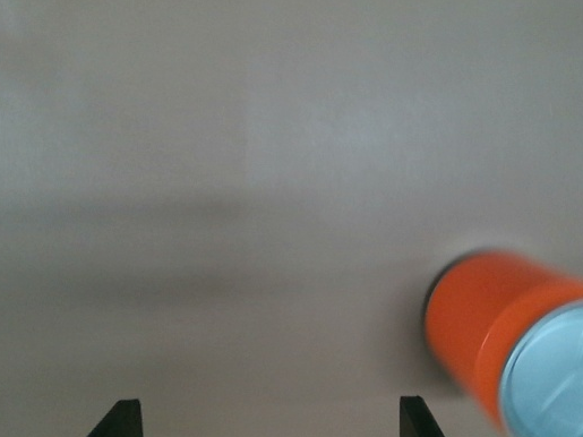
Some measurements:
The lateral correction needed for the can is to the right.
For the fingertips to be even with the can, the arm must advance 9.0 inches.
